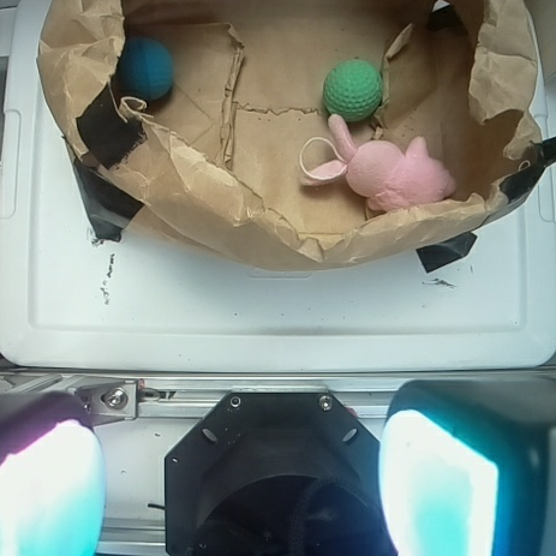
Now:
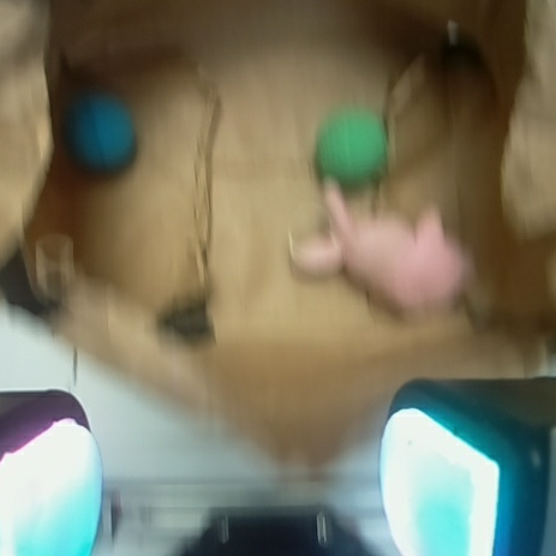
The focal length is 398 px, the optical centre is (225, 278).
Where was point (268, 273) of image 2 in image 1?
[280, 191]
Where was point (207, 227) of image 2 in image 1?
[230, 152]
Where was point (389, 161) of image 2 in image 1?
[384, 102]
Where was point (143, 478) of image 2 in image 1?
[166, 366]
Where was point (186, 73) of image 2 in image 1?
[218, 30]
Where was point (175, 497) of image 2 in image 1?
[193, 384]
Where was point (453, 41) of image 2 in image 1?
[434, 10]
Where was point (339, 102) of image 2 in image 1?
[342, 58]
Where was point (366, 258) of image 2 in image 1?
[363, 175]
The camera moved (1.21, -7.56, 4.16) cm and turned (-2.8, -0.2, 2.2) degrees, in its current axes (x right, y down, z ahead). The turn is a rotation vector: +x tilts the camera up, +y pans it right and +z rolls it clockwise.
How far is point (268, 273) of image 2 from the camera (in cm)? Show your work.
In image 1: (280, 191)
Lens distortion: small
With the camera's turn undone = (280, 191) rotated by (2.8, 0.2, -2.2) degrees = (278, 168)
Disparity in y = 168 - 273 = -105 px
Pixels from centre = 168 - 278 = -110 px
Depth = (focal length · move down - pixels from centre · move ahead) / disparity = (398 · (-7.56) - (-110) · 4.16) / (-105) = (-3008.88 - (-457.6)) / (-105) = -2551.28 / (-105) = 24.3 cm
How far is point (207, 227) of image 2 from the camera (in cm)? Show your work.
In image 1: (230, 152)
Lens distortion: small
With the camera's turn undone = (230, 152) rotated by (2.8, 0.2, -2.2) degrees = (226, 130)
Disparity in y = 130 - 227 = -97 px
Pixels from centre = 130 - 278 = -148 px
Depth = (focal length · move down - pixels from centre · move ahead) / disparity = (398 · (-7.56) - (-148) · 4.16) / (-97) = (-3008.88 - (-615.68)) / (-97) = -2393.2 / (-97) = 24.7 cm
